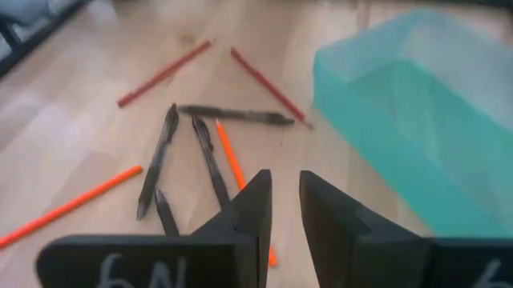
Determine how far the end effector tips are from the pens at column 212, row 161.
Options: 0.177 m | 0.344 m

0.177 m

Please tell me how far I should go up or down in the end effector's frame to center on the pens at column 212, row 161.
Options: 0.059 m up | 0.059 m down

0.059 m down

